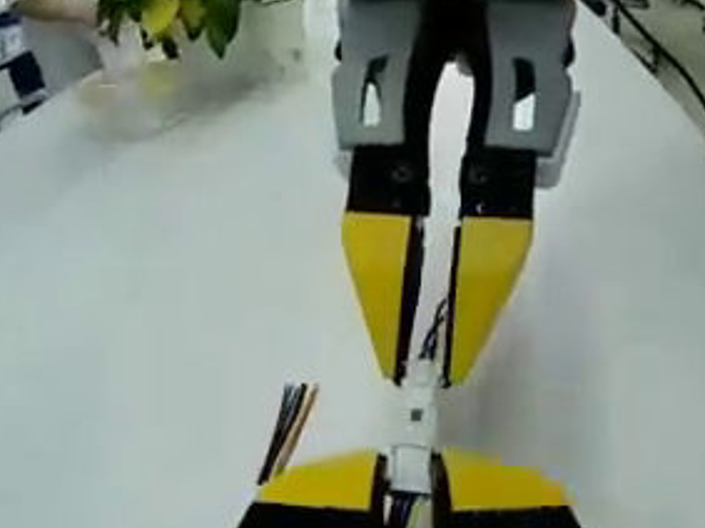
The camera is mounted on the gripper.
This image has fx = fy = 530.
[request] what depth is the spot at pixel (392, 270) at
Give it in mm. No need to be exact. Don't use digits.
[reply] one hundred forty-eight millimetres
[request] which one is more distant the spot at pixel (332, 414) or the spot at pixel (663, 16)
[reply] the spot at pixel (663, 16)
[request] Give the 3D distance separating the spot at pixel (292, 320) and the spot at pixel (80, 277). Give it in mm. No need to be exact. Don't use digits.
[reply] two hundred four millimetres
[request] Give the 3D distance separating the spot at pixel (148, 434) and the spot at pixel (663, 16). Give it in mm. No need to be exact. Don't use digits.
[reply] five thousand two hundred fifty millimetres
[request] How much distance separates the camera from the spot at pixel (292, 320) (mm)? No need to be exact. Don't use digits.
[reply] three hundred two millimetres
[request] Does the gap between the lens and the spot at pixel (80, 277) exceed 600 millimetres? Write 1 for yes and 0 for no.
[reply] 0
